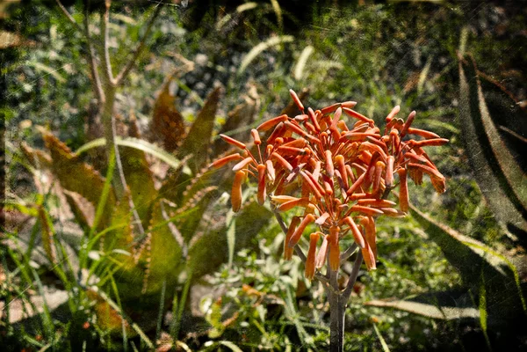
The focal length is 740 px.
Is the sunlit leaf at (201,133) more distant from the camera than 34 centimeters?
yes
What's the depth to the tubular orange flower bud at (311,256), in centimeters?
Around 51.7 centimeters.
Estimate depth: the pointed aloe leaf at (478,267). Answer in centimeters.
The depth is 64.8 centimeters.
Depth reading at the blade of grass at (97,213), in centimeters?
That's 74.0 centimeters.
